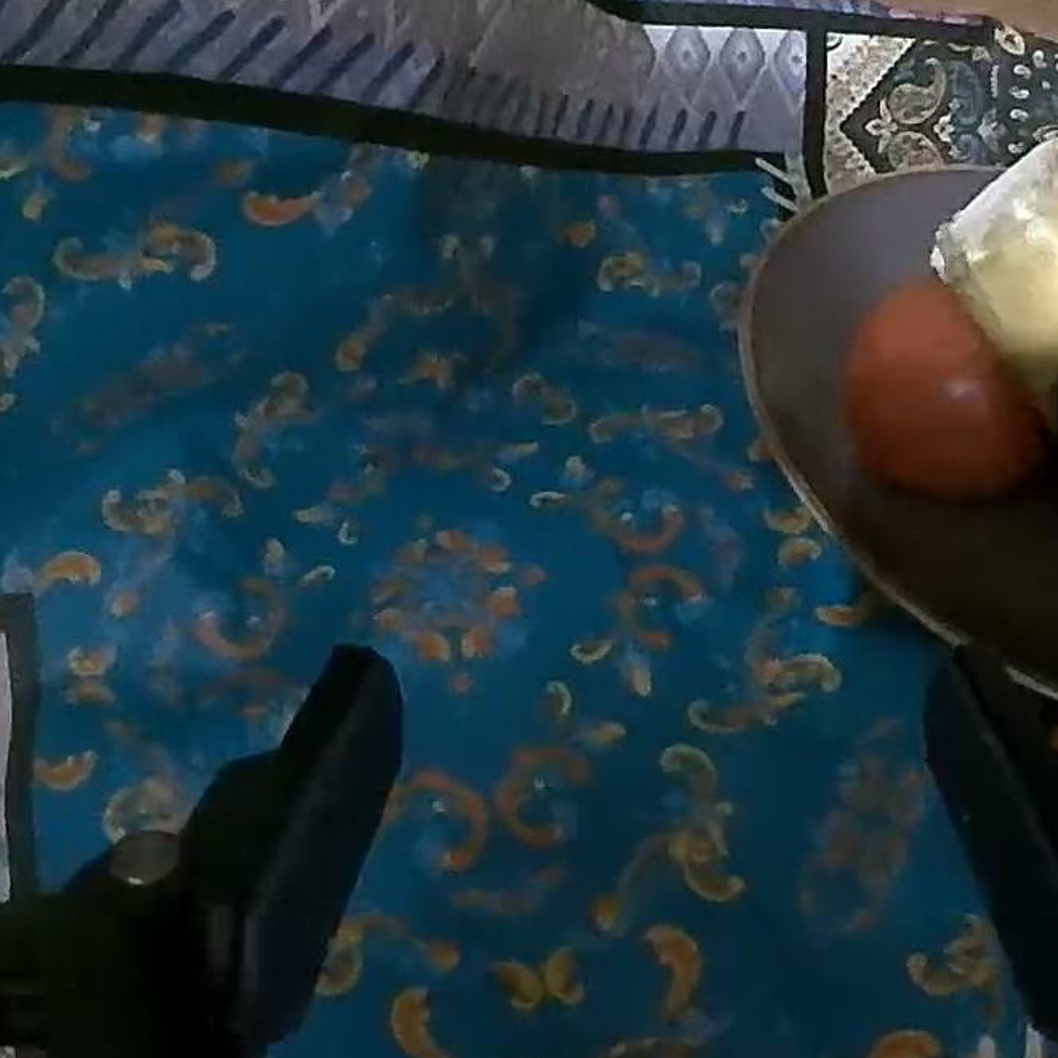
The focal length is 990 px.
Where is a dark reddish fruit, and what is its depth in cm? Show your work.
Position in the image: (936, 414)
Edges: (866, 319), (994, 498)
Apparent span = √((994 − 866)² + (498 − 319)²) = 220 px
Real span ≈ 4.7 cm
Depth = focal length × real span ÷ apparent span = 990 × 4.7 ÷ 220 = 21.1 cm
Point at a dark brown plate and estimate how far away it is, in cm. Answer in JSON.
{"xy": [1026, 574], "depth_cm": 19.9}
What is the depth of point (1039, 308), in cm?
16.0
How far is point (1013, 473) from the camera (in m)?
0.20
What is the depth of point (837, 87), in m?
0.30
